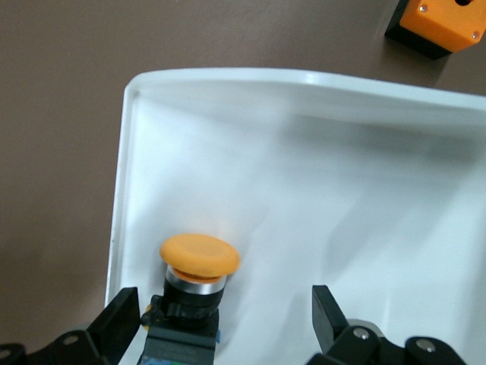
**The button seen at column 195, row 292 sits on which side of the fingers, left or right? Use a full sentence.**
With the gripper as reference, the button seen at column 195, row 292 sits to the left.

